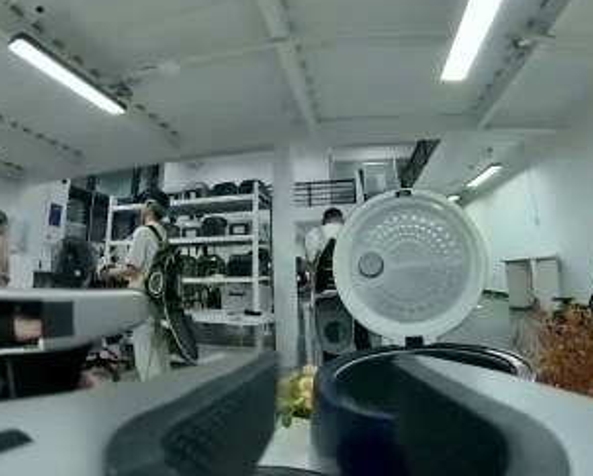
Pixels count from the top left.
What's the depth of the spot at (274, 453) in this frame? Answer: 48.2 cm or so.
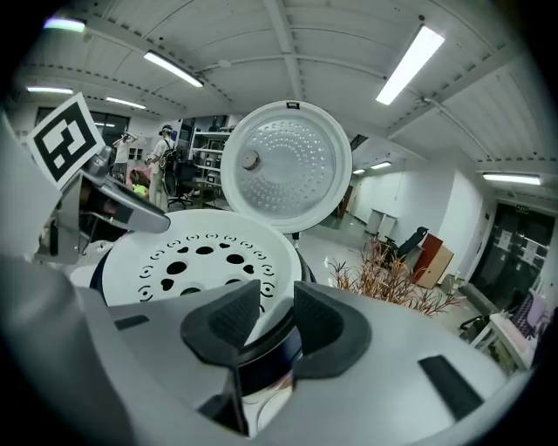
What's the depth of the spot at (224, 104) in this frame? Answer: 271.2 cm or so.
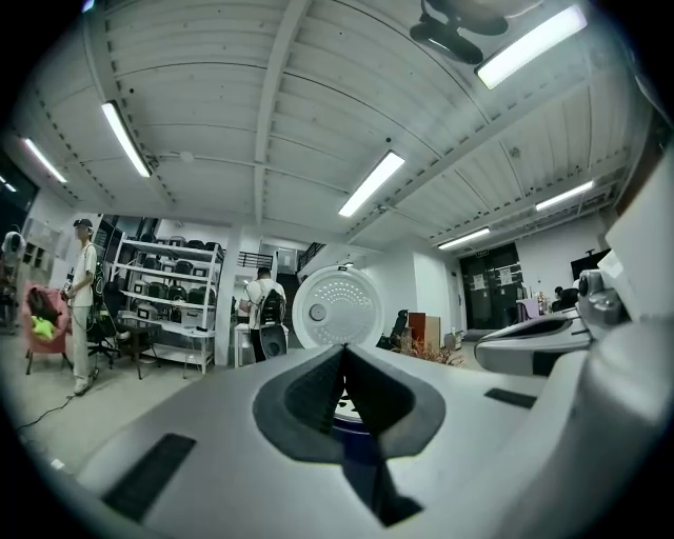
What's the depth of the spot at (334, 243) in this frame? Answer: 370.1 cm or so.
